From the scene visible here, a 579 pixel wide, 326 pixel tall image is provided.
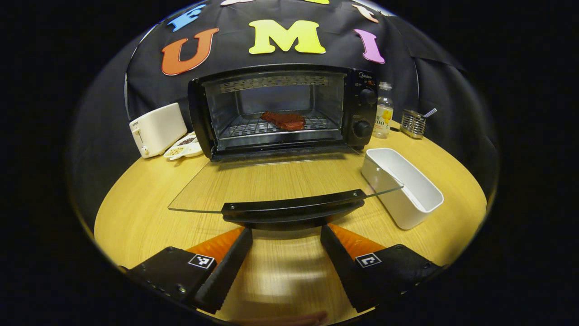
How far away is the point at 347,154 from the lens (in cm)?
29.1

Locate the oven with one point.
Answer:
(280, 110)

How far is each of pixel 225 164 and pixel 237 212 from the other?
19.6cm

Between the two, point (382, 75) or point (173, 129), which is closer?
point (173, 129)

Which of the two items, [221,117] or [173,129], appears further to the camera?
[173,129]

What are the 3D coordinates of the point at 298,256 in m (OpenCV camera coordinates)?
(0.011, 0.106, 0.121)

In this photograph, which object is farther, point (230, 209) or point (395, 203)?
point (395, 203)

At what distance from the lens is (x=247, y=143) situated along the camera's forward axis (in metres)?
0.268

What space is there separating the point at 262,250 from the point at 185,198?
166mm

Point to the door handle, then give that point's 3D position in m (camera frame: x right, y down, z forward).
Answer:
(292, 209), at (0.004, 0.040, 0.110)

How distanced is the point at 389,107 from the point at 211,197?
470mm

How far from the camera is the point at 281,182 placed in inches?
8.91

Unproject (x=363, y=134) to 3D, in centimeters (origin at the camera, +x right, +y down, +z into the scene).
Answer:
(14.6, -6.7, 24.6)

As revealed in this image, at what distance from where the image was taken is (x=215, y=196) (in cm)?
20.2

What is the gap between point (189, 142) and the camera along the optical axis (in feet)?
1.170

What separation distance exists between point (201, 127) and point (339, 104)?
0.836ft

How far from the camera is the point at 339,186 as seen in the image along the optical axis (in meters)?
0.210

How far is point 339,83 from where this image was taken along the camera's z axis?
0.687 feet

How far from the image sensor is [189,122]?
1.622 ft
